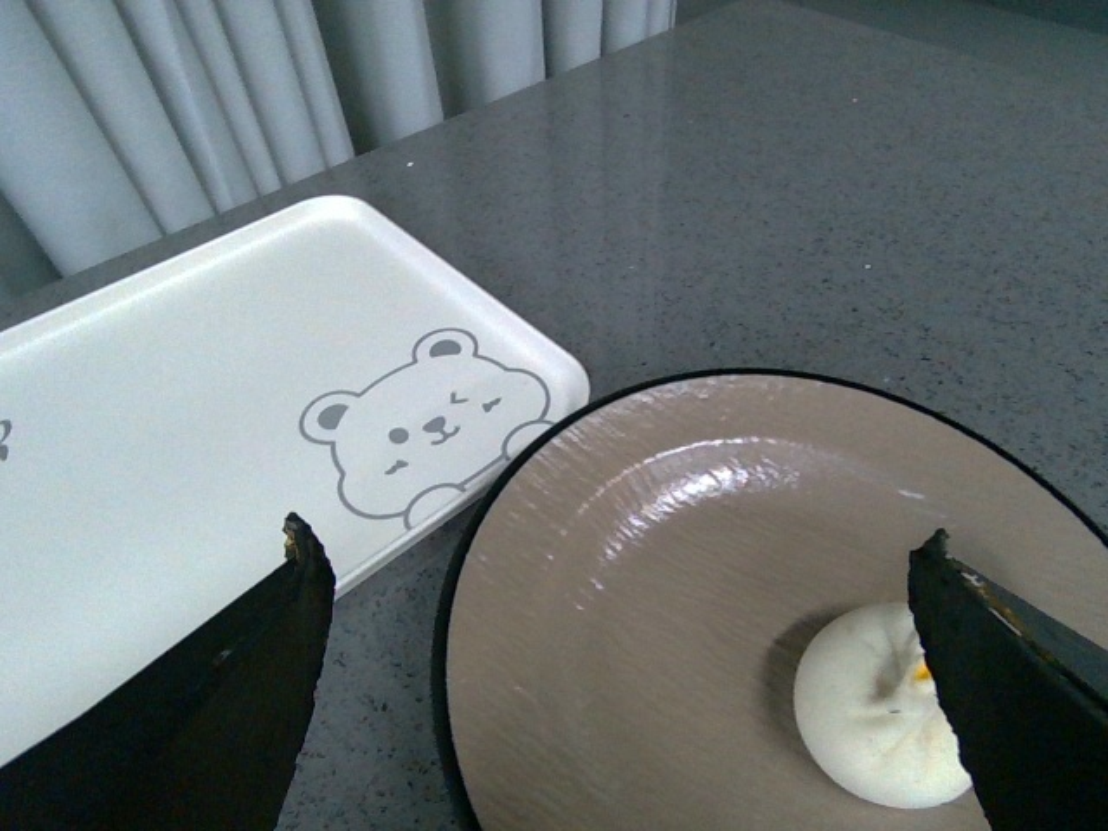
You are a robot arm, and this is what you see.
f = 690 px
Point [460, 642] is 4.0 cm above the work surface.
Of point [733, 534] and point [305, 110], point [733, 534] is lower.
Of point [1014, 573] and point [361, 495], point [361, 495] is lower.
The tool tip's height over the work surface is 15.3 cm.
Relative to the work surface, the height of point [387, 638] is 0.0 cm.
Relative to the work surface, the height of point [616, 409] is 5.1 cm.
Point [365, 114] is 2.3 cm above the work surface.
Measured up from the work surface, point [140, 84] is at 10.1 cm.
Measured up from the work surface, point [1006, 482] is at 4.4 cm.
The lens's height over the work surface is 24.3 cm.
